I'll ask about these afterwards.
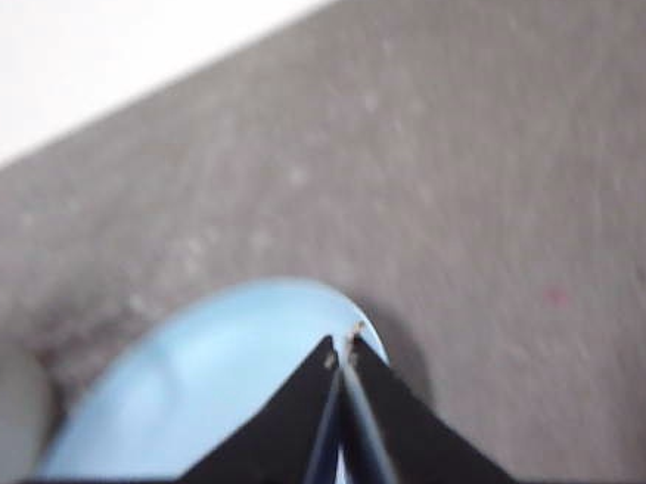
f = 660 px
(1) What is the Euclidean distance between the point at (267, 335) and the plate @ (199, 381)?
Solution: Roughly 5 centimetres in a straight line.
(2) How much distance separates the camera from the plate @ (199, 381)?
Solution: Estimated at 38 centimetres.
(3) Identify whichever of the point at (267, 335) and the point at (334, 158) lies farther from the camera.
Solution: I think the point at (334, 158).
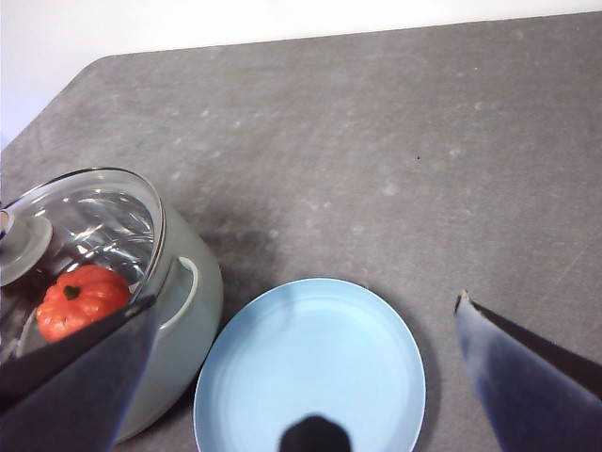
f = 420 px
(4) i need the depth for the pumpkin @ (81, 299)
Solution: Close to 37 centimetres.
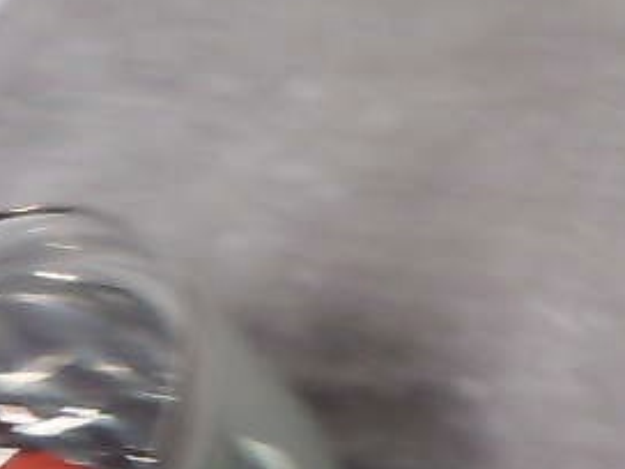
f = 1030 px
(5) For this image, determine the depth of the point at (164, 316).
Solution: The depth is 42 centimetres.
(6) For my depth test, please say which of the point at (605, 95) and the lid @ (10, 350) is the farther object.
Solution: The point at (605, 95) is the farther one.
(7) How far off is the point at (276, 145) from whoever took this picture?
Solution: About 70 centimetres from the camera.
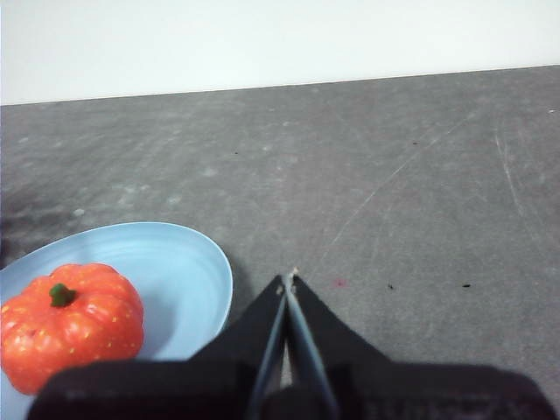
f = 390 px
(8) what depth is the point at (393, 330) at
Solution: It's 26 centimetres away.
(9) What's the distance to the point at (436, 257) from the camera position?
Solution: Roughly 31 centimetres.
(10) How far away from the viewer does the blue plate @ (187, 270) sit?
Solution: Approximately 32 centimetres.
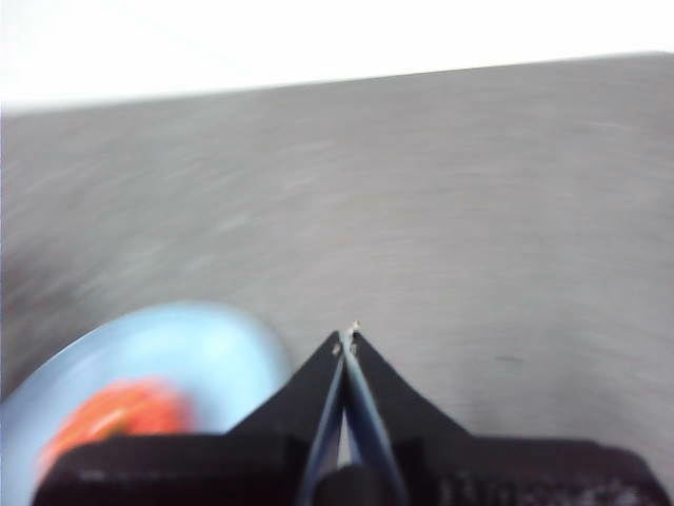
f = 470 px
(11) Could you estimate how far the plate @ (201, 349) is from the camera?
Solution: Looks like 37 centimetres.
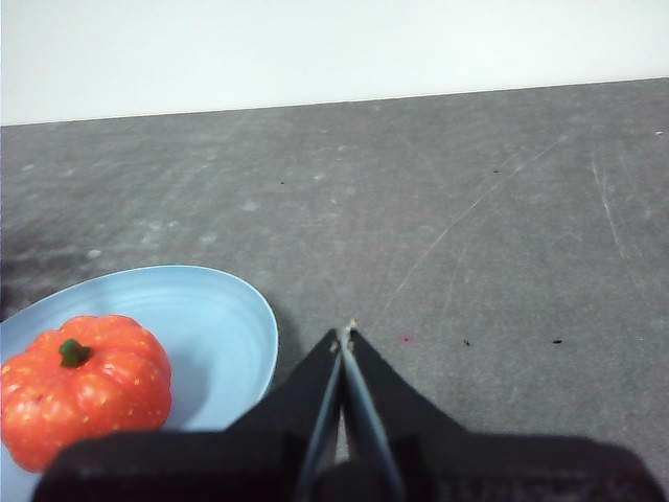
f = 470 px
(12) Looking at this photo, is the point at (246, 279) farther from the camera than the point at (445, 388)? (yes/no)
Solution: yes
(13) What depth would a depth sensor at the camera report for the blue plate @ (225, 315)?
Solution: Somewhere near 32 centimetres.
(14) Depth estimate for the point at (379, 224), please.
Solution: It's roughly 42 centimetres from the lens.
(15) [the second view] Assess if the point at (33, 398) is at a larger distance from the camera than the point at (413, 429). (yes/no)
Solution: no
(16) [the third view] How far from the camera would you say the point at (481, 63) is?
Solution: About 67 centimetres.
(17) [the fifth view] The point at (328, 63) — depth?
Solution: Roughly 73 centimetres.
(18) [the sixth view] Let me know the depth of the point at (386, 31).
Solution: It's 69 centimetres away.
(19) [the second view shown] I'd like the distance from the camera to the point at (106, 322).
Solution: About 10 centimetres from the camera.
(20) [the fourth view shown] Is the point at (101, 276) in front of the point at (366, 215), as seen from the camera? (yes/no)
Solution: yes
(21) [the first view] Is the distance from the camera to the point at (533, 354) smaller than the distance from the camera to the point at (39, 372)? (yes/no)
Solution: yes
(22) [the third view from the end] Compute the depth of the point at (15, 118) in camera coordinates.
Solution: 73 centimetres from the camera.
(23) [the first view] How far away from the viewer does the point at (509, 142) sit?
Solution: About 40 centimetres.
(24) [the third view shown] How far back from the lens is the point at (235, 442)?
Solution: 36 centimetres from the camera.
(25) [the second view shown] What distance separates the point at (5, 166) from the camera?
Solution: Depth: 79 centimetres.
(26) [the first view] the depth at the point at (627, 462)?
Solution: The camera is 24 centimetres from the point at (627, 462).
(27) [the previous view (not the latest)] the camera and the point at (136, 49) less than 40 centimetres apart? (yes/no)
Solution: no
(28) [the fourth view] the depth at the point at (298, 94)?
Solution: Somewhere near 69 centimetres.
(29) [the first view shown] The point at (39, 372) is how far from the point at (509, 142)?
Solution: Roughly 31 centimetres in a straight line.
